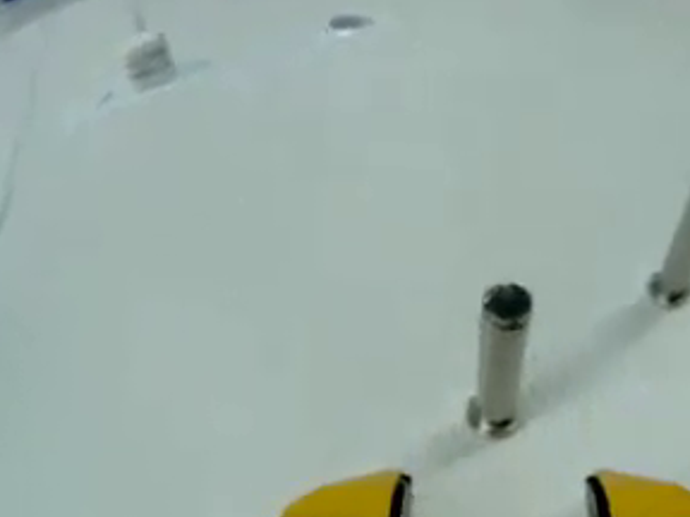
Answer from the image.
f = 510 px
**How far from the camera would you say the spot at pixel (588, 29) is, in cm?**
Approximately 35.1 centimeters.

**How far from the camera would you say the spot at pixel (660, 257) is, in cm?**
Approximately 17.7 centimeters.

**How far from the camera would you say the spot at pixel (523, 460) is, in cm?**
Approximately 13.4 centimeters.

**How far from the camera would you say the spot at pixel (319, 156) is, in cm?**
Approximately 25.8 centimeters.

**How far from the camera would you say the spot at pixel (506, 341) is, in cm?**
Approximately 10.7 centimeters.

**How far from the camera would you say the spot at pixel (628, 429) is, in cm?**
Approximately 13.2 centimeters.

